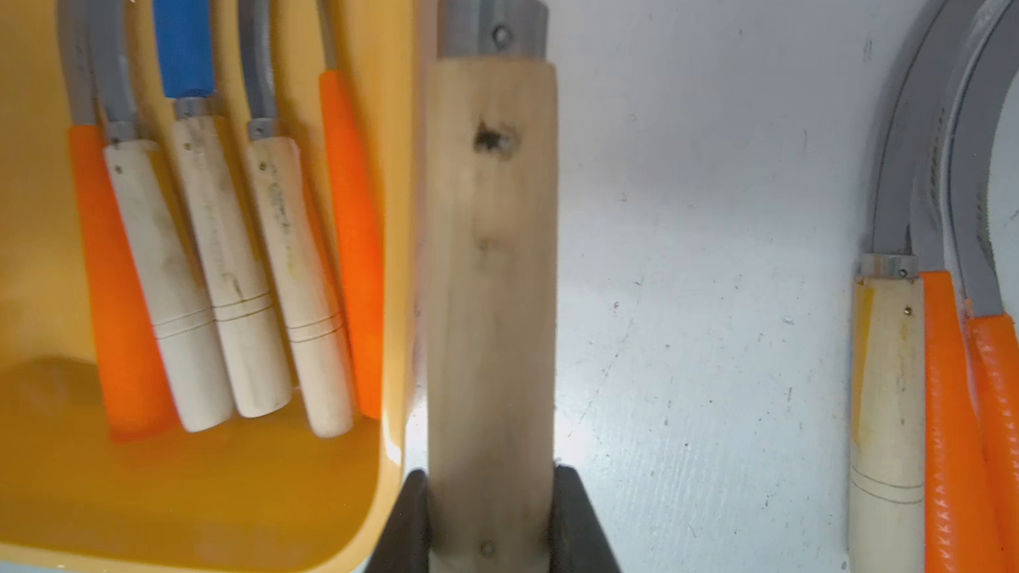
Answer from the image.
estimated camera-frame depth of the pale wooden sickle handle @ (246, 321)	18.1 centimetres
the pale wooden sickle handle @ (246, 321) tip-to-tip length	11.9 centimetres
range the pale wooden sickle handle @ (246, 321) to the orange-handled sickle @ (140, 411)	7.3 centimetres
